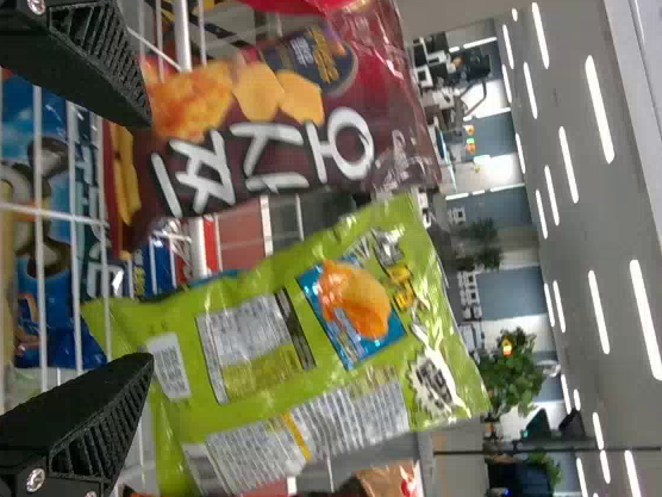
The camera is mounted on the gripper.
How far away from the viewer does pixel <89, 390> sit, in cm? approximately 12.4 centimetres
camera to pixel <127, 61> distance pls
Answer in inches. approximately 5.4 inches
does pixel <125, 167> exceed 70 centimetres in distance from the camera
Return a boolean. false
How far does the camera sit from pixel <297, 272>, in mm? approximately 304 millimetres
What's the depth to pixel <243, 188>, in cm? approximately 31.5 centimetres
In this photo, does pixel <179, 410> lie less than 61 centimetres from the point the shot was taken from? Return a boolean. true
